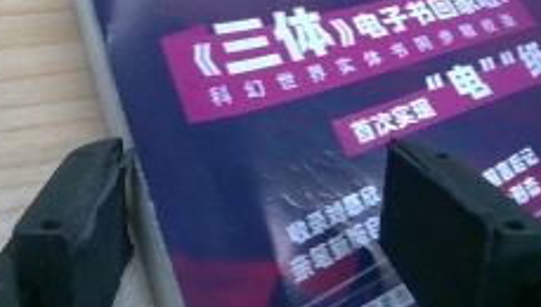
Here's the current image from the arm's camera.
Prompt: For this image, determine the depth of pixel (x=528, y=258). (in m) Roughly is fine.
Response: 0.07

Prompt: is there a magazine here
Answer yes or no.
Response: yes

